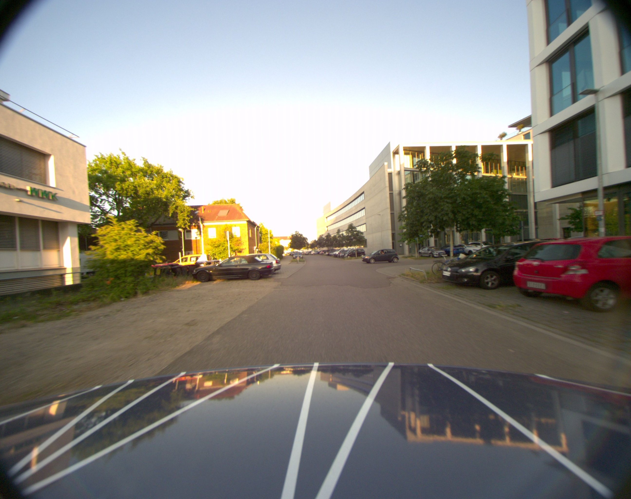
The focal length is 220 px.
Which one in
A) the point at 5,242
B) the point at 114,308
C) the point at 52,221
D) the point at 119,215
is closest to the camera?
the point at 114,308

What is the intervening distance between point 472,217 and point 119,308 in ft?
46.0

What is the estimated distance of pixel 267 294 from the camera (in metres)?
8.94

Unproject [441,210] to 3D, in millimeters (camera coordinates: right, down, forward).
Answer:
(5114, -1707, 9105)

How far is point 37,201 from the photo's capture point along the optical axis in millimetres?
10943

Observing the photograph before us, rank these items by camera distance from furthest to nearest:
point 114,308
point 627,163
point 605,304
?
point 627,163, point 114,308, point 605,304

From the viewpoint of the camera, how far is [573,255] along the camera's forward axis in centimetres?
486

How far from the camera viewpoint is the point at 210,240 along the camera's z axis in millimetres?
25693

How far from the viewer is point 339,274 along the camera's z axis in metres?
15.2

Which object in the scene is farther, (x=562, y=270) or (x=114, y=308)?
(x=114, y=308)

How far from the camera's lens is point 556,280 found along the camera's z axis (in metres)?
4.85

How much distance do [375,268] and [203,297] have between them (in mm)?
14305

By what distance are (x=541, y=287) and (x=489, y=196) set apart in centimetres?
514

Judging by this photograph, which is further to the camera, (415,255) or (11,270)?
(415,255)

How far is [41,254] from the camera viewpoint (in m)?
11.7

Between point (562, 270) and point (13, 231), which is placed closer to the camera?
point (562, 270)

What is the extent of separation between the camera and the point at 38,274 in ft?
37.3

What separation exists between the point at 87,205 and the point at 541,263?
2130 centimetres

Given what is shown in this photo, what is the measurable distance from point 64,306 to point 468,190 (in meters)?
15.7

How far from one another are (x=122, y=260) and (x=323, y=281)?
829 cm

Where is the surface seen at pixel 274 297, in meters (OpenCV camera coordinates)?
(-1.60, 1.70, 8.34)

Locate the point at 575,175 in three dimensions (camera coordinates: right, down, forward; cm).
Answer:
(1166, -344, 999)

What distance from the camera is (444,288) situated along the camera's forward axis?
8.58 metres
